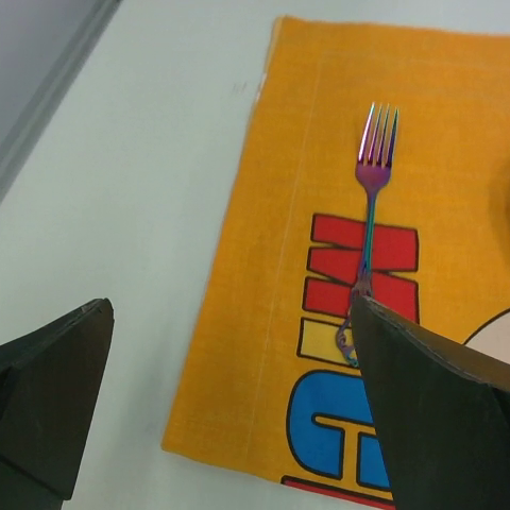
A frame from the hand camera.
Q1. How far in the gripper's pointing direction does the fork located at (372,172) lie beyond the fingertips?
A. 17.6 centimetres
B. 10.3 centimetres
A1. A.

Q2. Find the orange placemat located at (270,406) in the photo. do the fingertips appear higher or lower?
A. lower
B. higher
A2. B.

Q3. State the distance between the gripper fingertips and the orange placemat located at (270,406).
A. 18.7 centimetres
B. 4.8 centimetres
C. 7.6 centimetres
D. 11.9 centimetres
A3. D.

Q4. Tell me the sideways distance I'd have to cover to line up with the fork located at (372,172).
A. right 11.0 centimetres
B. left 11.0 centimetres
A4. A.

